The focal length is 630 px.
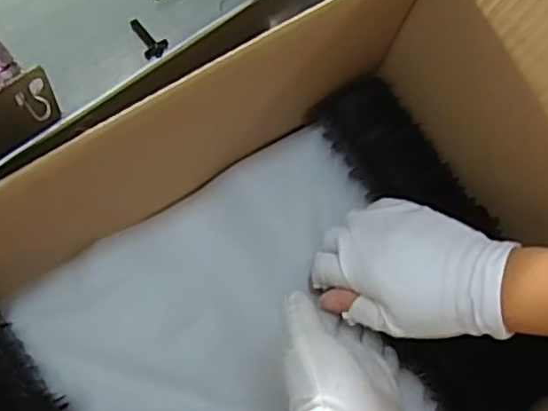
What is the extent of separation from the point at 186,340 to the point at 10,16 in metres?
0.25

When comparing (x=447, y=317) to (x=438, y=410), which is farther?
(x=438, y=410)

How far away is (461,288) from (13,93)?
0.916ft

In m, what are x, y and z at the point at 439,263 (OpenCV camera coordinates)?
(0.101, 0.037, 0.398)

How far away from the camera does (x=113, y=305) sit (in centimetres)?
45.9

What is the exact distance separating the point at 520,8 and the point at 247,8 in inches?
6.55

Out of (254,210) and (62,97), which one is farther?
(254,210)

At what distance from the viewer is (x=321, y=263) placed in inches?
17.03

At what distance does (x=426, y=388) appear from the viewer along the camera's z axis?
0.46 m

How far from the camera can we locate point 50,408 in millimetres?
403

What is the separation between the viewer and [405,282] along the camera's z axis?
0.40m

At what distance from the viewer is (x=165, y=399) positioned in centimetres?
44.6

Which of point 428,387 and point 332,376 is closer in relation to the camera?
point 332,376

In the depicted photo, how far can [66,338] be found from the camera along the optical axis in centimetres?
44.6

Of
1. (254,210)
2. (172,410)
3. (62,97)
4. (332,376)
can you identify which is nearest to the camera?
(332,376)

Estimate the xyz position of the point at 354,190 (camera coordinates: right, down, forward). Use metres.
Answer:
(0.064, -0.011, 0.519)

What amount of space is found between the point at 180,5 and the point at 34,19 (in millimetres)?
94

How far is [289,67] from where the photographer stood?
1.391 ft

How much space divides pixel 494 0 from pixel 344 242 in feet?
0.56

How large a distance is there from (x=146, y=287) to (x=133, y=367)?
60 mm

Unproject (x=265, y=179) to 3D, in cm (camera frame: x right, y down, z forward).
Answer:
(-0.8, -1.9, 49.7)

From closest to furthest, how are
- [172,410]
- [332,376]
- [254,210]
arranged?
[332,376] < [172,410] < [254,210]

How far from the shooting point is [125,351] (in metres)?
0.45
